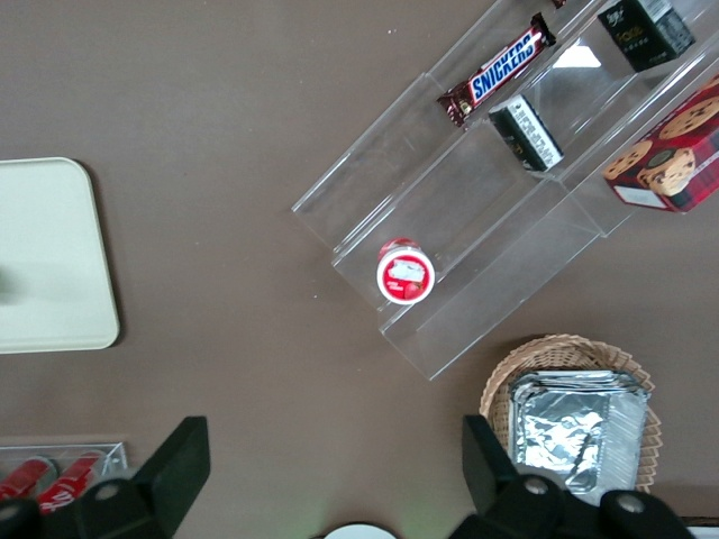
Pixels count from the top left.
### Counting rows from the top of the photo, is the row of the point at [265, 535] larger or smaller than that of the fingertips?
Larger

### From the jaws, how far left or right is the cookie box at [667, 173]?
Right by 23.8 centimeters

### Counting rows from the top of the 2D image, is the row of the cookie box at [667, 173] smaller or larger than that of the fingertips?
Smaller

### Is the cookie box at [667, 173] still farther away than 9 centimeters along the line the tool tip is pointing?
Yes

